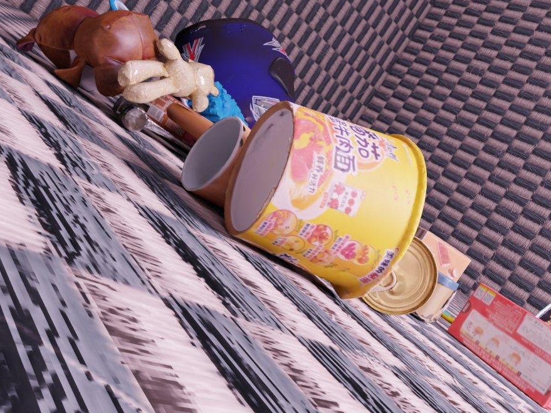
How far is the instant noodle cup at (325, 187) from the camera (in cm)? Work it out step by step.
Opposite edges: (245, 143), (413, 240)
Physical span ~ 15.2 cm
Apparent span = sqrt((413 - 245)**2 + (240 - 143)**2) = 194 px
Focal length ~ 580 px
Distance = focal length * physical span / apparent span = 580 * 15.2 / 194 = 45.4 cm
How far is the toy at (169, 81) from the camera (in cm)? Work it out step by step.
Opposite edges: (117, 76), (218, 92)
Physical span ~ 12.7 cm
Apparent span = sqrt((218 - 117)**2 + (92 - 76)**2) = 102 px
Distance = focal length * physical span / apparent span = 580 * 12.7 / 102 = 72.2 cm
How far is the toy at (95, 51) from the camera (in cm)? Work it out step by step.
Opposite edges: (32, 29), (155, 60)
Physical span ~ 16.9 cm
Apparent span = sqrt((155 - 32)**2 + (60 - 29)**2) = 127 px
Distance = focal length * physical span / apparent span = 580 * 16.9 / 127 = 77.2 cm
